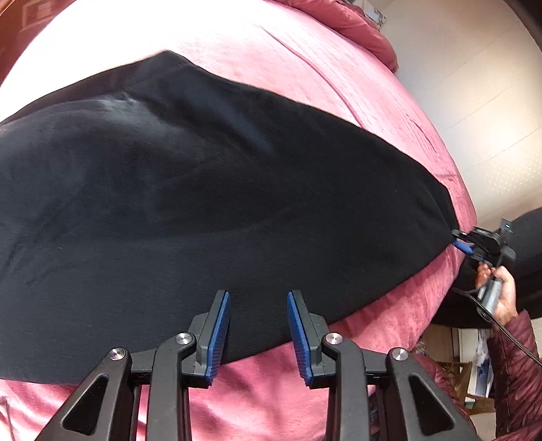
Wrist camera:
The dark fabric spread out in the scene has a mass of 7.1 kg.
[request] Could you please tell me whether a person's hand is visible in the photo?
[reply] Yes, a person's hand is visible at the right side.
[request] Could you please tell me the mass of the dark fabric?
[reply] 7.1 kg
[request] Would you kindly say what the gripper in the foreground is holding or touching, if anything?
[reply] The foreground gripper's jaws are open and not holding anything, though they are over or close to the dark fabric.
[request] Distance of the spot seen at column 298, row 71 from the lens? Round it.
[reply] 31 centimetres
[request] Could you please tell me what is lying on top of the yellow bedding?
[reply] The bedding is actually pink, and a large piece of dark fabric is lying on it.
